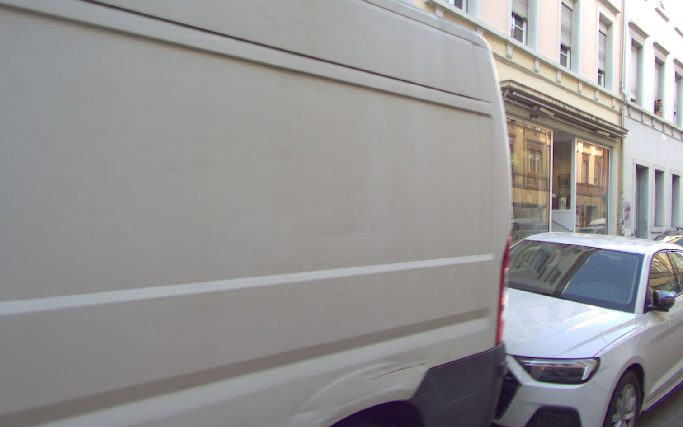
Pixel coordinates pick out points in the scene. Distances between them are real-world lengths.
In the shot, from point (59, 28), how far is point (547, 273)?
3795 millimetres

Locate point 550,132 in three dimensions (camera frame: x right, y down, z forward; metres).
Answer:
(4.95, -1.84, 10.32)

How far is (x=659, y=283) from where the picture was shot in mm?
3458

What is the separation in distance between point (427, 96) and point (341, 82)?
368 millimetres

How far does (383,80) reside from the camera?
1532mm

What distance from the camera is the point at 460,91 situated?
1735 millimetres

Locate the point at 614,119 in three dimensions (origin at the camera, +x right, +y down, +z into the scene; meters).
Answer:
(7.70, -2.55, 12.19)

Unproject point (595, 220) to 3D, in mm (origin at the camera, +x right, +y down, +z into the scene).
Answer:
(7550, 186, 12768)

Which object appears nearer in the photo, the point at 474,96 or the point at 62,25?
the point at 62,25

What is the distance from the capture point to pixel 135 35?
1327mm

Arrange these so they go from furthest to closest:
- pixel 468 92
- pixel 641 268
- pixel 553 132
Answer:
pixel 553 132, pixel 641 268, pixel 468 92

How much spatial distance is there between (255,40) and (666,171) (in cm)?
1797

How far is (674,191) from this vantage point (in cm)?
1531

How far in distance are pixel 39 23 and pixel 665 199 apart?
60.2 ft

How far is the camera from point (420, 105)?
1971 mm

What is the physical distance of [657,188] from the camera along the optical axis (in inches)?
592

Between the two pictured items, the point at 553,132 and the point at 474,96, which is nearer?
the point at 474,96

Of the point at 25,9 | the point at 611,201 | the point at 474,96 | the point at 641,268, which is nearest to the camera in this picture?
the point at 25,9

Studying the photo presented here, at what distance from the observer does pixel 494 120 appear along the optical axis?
2114 mm

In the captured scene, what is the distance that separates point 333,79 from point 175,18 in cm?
49

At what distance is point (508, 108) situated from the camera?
2.33 m

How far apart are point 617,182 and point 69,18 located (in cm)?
1419
